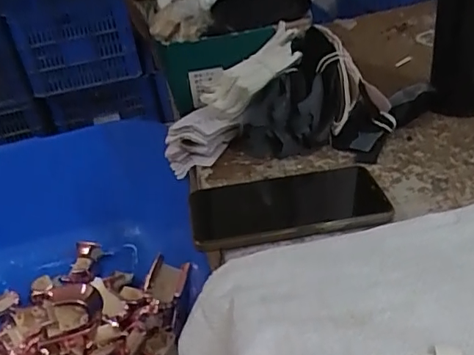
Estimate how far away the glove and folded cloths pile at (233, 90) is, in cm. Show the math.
Edges: (294, 28), (174, 174)
True size ≈ 20.1 cm
Size in pixels = sqrt((294 - 174)^2 + (174 - 28)^2) = 189 px
Focal length ≈ 500 px
Distance from the camera = focal length * true size / size in pixels = 500 * 20.1 / 189 = 53.2 cm
